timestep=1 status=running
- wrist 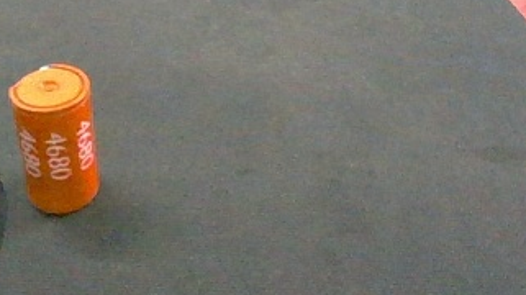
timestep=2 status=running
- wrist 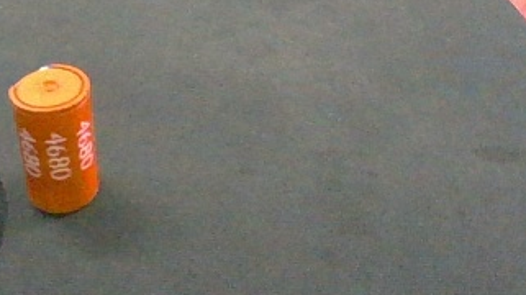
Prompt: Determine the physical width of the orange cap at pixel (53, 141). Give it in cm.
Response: about 4.3cm

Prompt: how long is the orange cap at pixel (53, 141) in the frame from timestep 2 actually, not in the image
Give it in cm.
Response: about 8.9cm

